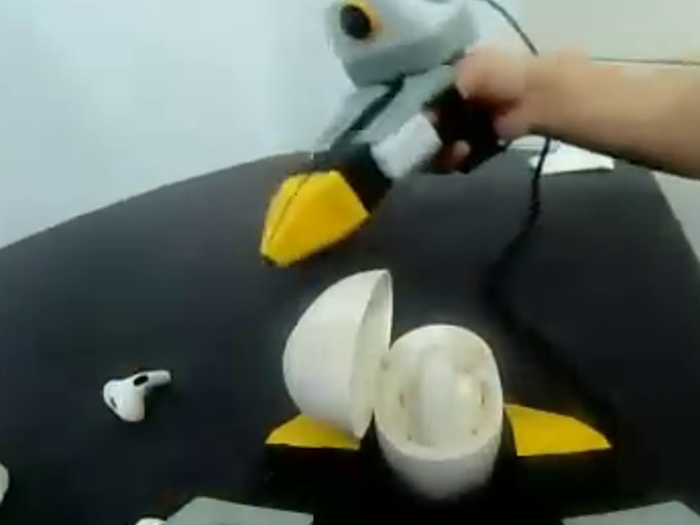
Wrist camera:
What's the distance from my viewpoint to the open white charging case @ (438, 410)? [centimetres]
Estimated at 7.8 centimetres.

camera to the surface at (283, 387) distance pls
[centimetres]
15.6 centimetres from the camera.

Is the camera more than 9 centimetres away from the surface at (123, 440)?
Yes

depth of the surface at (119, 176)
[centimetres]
Roughly 58.4 centimetres from the viewpoint.

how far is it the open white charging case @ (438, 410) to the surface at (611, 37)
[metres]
Just about 0.728 metres.

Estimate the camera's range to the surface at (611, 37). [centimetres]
Maybe 53.9 centimetres.

